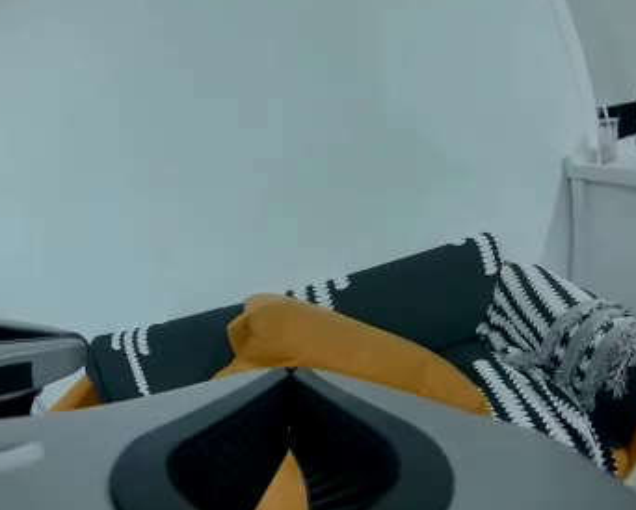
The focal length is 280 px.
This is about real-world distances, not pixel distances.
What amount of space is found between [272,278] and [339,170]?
388 mm

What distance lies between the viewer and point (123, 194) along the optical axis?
2.518ft

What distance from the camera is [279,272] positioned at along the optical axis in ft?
2.851

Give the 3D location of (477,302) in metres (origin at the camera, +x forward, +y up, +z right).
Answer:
(0.814, -0.149, 0.494)

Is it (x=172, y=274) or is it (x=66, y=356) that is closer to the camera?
(x=66, y=356)

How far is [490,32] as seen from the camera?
67.9 centimetres

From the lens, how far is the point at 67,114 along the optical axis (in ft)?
2.200

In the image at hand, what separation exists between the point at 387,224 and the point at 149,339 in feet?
2.852

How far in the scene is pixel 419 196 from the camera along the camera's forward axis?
0.824 metres

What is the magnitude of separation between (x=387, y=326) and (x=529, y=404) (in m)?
0.425

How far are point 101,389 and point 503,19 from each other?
1932 millimetres

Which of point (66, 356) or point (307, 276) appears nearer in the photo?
point (66, 356)

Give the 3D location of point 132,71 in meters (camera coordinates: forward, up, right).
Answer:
(0.657, 0.561, -0.562)

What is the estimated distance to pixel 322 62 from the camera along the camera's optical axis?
69.7 centimetres

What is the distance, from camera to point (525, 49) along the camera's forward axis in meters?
0.695

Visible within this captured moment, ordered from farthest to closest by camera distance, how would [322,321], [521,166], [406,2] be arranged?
[521,166] > [406,2] > [322,321]

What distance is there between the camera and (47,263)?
2.669 ft

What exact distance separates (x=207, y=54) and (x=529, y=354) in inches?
48.07

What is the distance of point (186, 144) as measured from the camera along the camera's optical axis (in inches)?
29.13

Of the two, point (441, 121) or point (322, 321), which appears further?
point (441, 121)

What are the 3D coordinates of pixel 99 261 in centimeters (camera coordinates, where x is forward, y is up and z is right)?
(82.4, -3.0, -76.4)

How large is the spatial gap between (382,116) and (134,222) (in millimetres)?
835

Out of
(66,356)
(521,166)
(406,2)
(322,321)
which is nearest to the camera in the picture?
(66,356)
